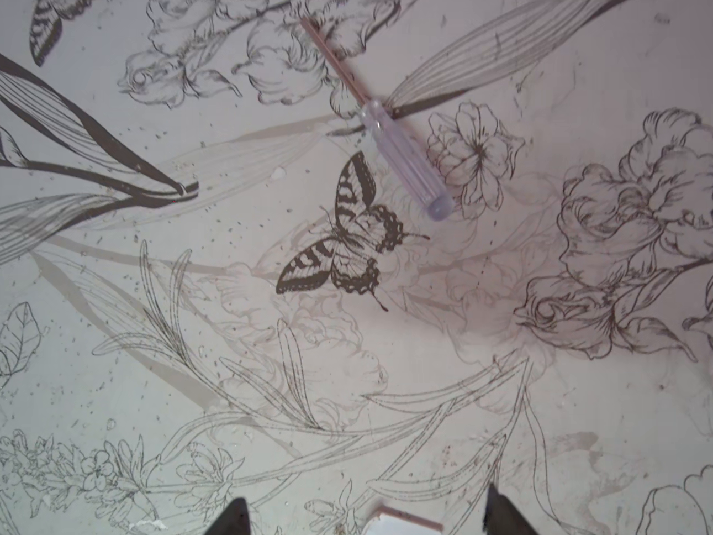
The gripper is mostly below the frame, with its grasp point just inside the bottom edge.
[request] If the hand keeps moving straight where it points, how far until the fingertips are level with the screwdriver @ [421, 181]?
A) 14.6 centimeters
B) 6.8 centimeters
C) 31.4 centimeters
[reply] A)
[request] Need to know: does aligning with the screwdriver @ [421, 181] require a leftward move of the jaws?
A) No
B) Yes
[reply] A)
